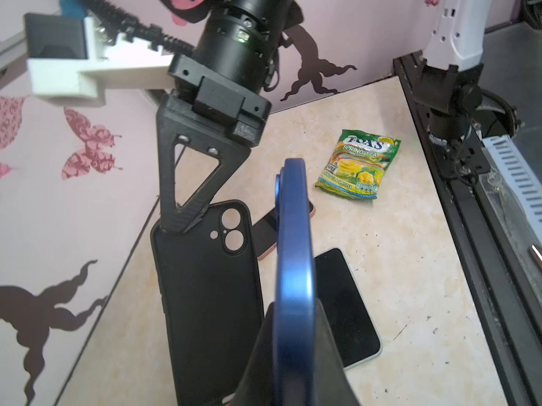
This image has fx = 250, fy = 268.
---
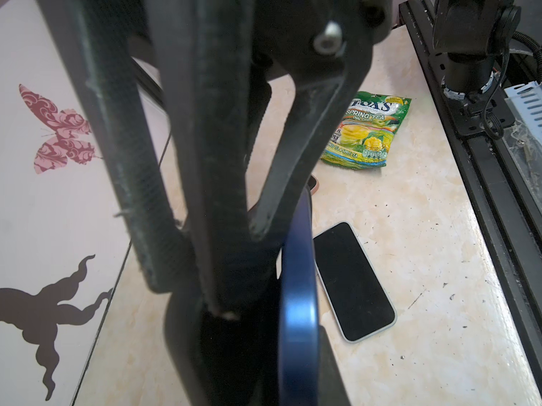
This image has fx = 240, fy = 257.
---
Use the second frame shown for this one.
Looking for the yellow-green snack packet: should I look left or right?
right
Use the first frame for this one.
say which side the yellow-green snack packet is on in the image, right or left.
right
